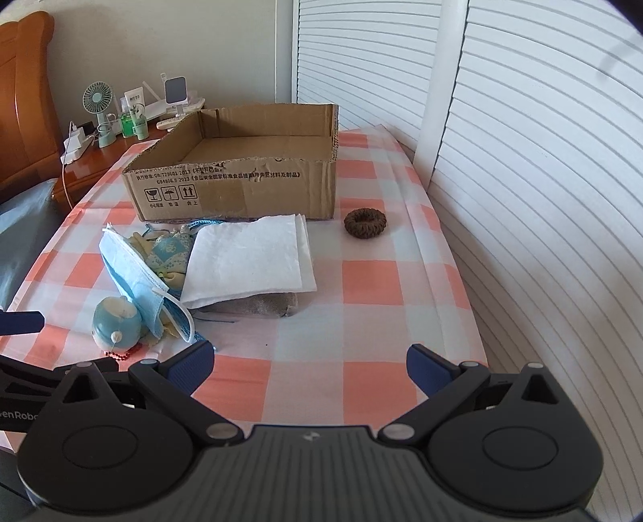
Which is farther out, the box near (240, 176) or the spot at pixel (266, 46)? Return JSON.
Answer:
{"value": "spot at pixel (266, 46)"}
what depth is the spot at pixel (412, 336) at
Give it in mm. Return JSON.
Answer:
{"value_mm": 243}
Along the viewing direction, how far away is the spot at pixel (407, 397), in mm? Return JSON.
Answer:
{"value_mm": 205}
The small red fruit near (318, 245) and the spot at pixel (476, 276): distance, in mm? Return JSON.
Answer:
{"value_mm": null}
